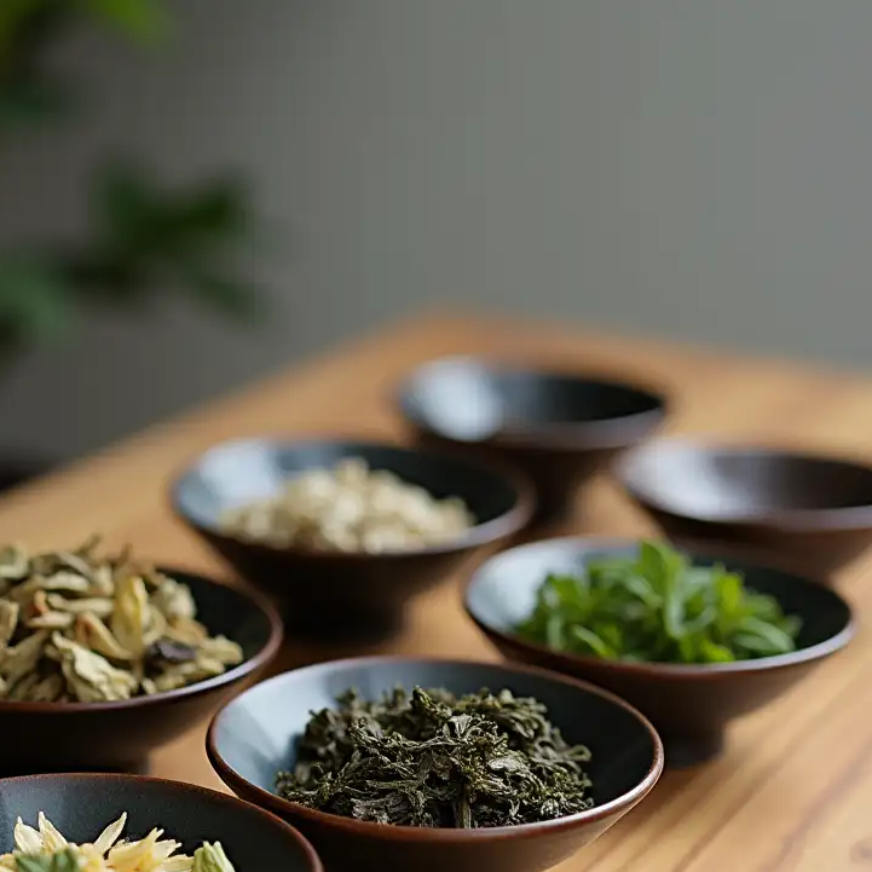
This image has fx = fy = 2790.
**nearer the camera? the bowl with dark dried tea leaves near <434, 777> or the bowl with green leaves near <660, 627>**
The bowl with dark dried tea leaves

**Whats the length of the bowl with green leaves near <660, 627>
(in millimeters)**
106 mm

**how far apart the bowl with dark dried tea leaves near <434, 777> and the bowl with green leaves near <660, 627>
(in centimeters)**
13.0 cm

